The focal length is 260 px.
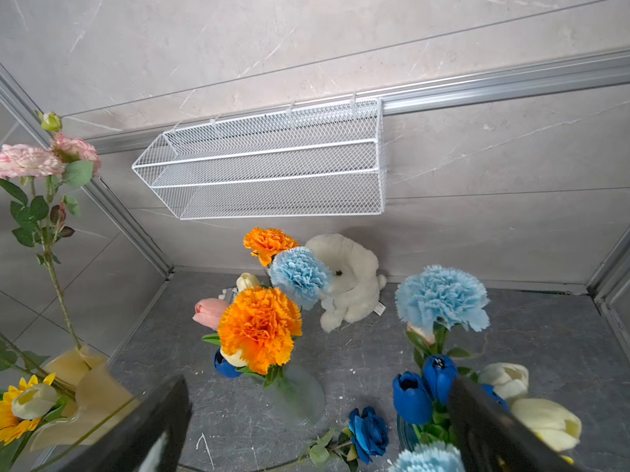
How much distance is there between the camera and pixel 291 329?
252mm

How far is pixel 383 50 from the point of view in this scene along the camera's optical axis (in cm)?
37.3

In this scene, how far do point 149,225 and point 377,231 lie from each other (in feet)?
2.22

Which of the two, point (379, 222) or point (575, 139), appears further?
point (379, 222)

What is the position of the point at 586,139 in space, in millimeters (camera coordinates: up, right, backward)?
(136, 407, -381)

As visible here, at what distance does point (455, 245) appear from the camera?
0.58m

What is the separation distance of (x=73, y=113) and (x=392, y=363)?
2.778ft

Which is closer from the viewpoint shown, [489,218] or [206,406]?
[489,218]

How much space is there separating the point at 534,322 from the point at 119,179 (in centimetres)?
102.4

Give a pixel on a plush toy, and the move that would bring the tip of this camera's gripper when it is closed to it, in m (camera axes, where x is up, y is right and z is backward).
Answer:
[349,277], offset (-0.023, 0.060, -0.400)

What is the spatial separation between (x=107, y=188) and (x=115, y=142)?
215 mm

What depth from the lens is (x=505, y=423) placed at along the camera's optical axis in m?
0.07

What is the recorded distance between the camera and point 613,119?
1.166 ft

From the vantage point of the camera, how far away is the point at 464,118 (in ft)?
1.33

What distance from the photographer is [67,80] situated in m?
0.54

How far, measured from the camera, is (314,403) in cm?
47.5

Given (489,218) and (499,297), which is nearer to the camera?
(489,218)

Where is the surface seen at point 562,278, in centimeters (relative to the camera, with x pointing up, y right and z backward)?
(-8.8, 55.1, -56.6)
